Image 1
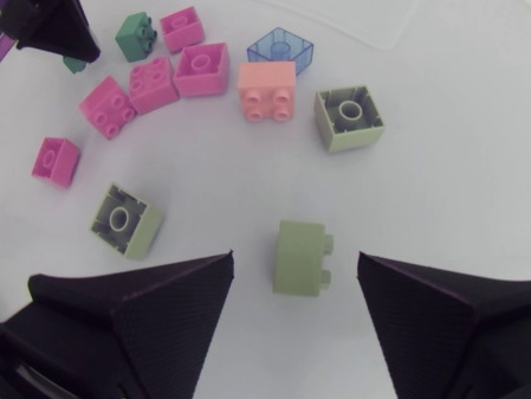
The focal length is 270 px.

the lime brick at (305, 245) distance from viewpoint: 0.110 m
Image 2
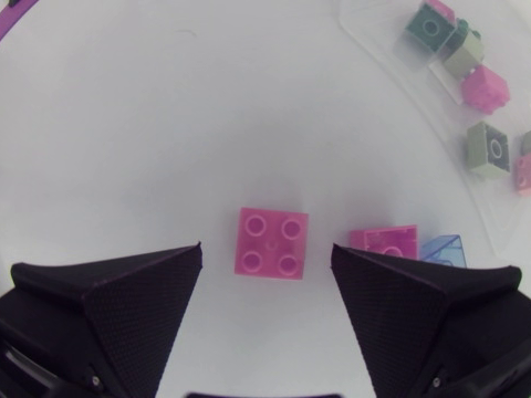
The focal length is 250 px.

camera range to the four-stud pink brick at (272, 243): 0.111 m
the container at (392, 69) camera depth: 0.144 m
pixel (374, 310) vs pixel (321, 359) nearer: Pixel (374, 310)
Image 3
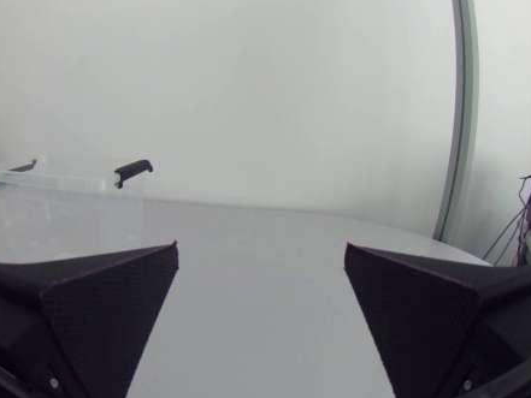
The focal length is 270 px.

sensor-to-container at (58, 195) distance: 0.280 m
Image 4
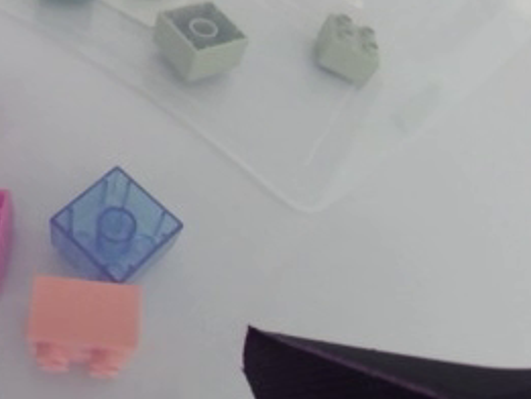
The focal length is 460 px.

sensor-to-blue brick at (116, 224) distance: 0.144 m
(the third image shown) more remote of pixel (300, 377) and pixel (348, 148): Pixel (348, 148)
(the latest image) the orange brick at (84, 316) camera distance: 0.117 m
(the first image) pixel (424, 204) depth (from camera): 0.138 m
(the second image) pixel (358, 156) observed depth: 0.136 m
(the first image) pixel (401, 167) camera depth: 0.146 m
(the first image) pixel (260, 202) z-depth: 0.147 m
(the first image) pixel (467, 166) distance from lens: 0.142 m
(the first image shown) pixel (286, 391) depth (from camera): 0.116 m
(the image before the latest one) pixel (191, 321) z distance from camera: 0.324 m
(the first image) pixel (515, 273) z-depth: 0.118 m
